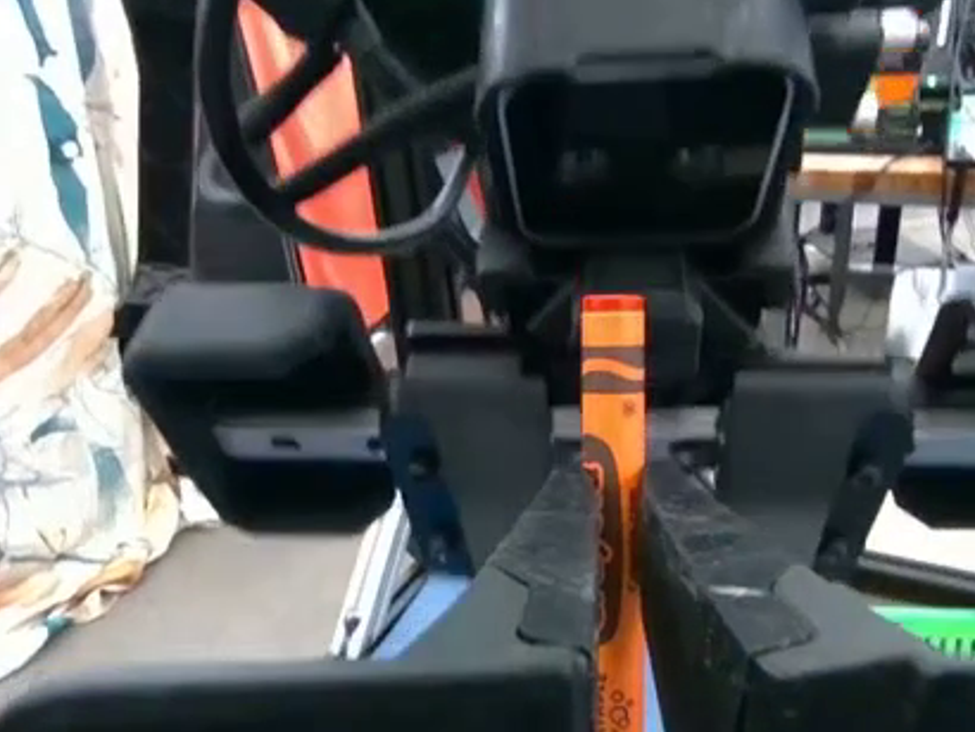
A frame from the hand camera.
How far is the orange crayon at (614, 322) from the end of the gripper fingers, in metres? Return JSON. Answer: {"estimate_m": 0.027}
